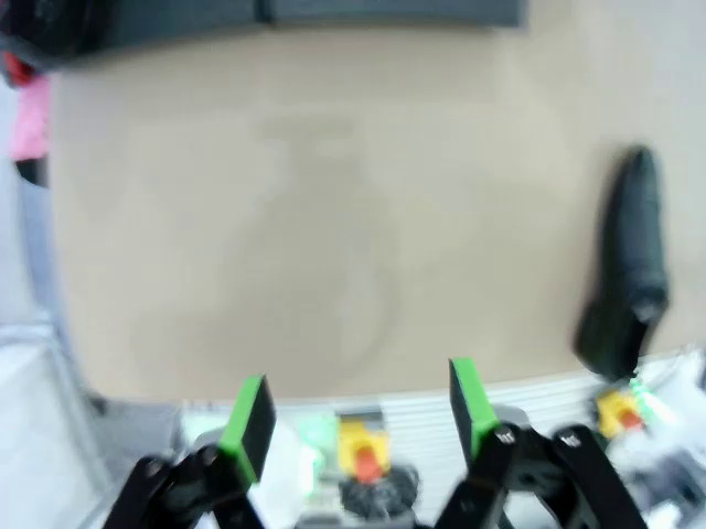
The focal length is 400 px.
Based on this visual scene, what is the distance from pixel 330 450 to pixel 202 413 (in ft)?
0.685

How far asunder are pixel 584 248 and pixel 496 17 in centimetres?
26.9

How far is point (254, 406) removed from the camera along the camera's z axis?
120mm

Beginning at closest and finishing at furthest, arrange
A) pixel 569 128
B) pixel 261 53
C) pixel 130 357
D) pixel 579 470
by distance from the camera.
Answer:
pixel 579 470, pixel 261 53, pixel 569 128, pixel 130 357

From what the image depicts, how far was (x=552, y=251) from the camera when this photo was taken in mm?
402

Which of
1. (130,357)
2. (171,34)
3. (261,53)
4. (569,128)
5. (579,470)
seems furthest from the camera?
(130,357)

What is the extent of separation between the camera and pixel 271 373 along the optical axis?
41.2cm

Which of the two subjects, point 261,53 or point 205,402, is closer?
point 261,53

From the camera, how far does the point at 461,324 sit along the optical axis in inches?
16.38

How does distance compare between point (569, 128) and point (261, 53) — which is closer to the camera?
point (261, 53)

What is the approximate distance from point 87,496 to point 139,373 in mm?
1656

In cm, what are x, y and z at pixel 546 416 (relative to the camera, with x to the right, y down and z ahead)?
(34.6, 26.3, 63.6)

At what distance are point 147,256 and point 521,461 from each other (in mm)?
380

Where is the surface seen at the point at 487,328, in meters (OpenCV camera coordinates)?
(0.144, 0.064, 0.421)

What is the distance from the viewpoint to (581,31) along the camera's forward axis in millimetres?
334

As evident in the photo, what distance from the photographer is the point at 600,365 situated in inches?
15.02

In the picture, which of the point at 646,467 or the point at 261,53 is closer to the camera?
the point at 261,53

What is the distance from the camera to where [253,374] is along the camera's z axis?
0.410 meters

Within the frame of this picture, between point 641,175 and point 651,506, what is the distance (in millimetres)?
959

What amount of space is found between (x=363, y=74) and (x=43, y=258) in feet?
4.799

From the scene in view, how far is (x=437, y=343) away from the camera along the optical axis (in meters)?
0.420

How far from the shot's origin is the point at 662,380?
62.6 cm

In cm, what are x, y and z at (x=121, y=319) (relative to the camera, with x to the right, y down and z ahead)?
(-25.2, 5.2, 38.0)
